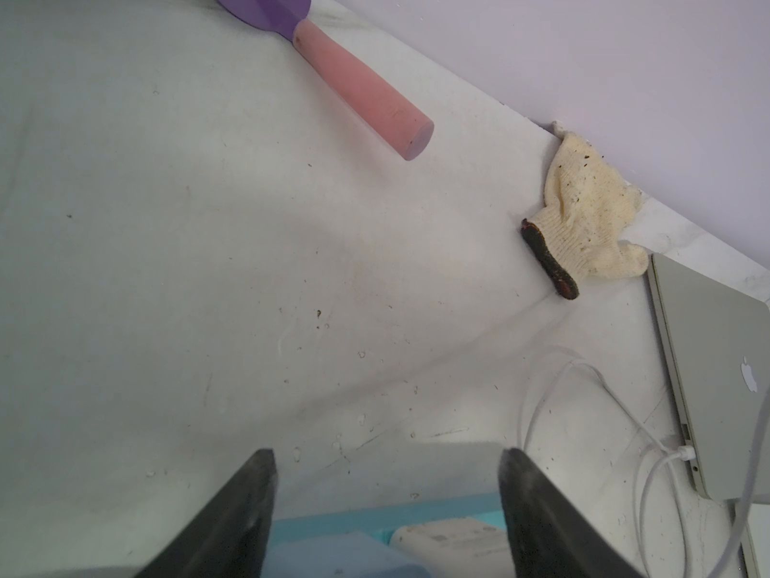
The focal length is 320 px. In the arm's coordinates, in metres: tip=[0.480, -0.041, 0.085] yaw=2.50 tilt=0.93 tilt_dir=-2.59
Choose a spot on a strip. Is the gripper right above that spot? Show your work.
Strip: pixel (332, 520)
Spot straight below the gripper: (327, 451)
Error right in the image ≈ 0.004 m
Error up in the image ≈ -0.027 m
Image right, in the arm's axes = (cos(yaw), sin(yaw)) = (cos(2.50), sin(2.50)) = (-0.801, 0.598)
Image up, in the arm's axes = (-sin(yaw), cos(yaw)) = (-0.598, -0.801)
Move = error right × image right + error up × image up = 0.004 × (-0.801, 0.598) + (-0.027) × (-0.598, -0.801) = (0.013, 0.024) m
Target = tip + move = (0.480, -0.041) + (0.013, 0.024) = (0.493, -0.017) m
Length of the move = √(0.013² + 0.024²) = 0.027 m
Lined up (within 0.02 m)? 0.027 ≥ 0.02, so no
